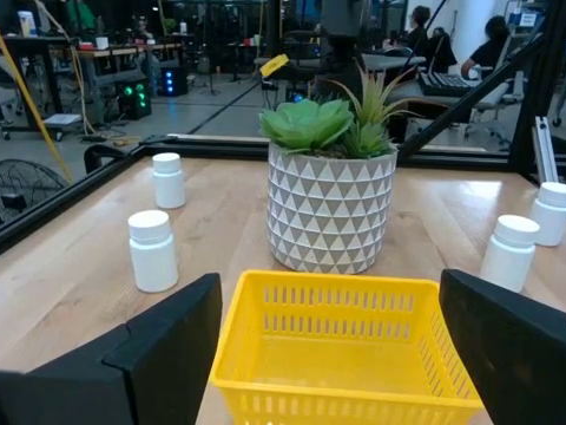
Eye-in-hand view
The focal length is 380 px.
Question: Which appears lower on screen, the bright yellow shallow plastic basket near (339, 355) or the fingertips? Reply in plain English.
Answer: The bright yellow shallow plastic basket near (339, 355) is lower in the 2D image.

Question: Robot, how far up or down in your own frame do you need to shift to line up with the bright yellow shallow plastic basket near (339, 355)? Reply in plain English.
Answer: Shift 146 millimeters down to line up.

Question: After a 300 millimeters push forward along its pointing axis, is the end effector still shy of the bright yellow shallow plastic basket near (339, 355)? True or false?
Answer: false

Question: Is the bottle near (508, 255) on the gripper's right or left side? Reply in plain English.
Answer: Confirmed: right.

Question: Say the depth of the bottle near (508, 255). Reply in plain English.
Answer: Approximately 356 millimeters.

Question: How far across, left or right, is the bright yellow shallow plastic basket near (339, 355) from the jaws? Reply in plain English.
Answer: 25 millimeters right or so.

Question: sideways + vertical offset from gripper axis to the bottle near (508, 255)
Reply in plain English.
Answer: Move 191 millimeters right and 99 millimeters down.

